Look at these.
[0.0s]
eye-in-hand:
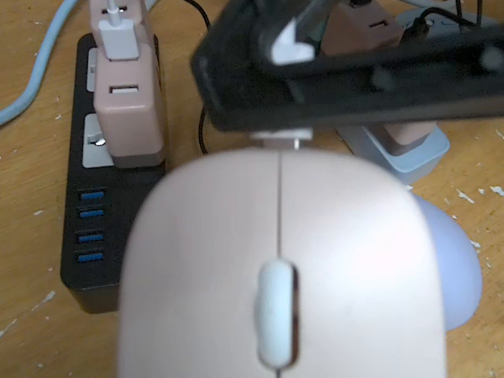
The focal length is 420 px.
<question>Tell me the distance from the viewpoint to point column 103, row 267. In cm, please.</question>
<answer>19.0</answer>
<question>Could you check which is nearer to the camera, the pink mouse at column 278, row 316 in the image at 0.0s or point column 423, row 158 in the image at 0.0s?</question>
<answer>pink mouse at column 278, row 316 in the image at 0.0s</answer>
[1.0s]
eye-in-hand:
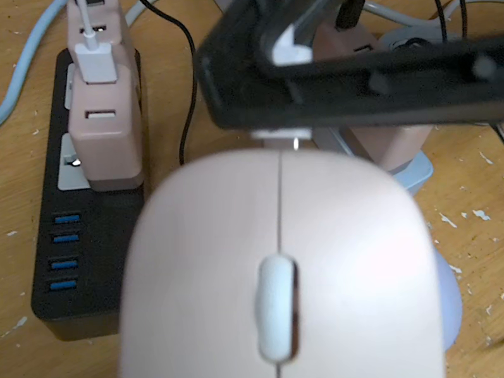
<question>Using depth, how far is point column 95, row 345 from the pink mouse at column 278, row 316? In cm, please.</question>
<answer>17.3</answer>
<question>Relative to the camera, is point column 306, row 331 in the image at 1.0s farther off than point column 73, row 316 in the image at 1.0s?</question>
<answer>No</answer>
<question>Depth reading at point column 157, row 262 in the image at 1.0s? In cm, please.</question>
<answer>7.2</answer>
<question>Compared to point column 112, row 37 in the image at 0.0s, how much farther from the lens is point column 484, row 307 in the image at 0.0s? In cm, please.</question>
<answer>4.2</answer>
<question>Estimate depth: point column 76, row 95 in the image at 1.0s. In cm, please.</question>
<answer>18.7</answer>
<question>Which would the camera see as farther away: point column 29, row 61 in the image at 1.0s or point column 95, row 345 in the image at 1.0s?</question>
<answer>point column 29, row 61 in the image at 1.0s</answer>
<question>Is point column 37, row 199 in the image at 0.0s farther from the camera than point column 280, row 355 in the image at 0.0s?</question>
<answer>Yes</answer>
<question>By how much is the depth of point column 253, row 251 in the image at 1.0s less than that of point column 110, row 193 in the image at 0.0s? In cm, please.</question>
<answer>14.1</answer>
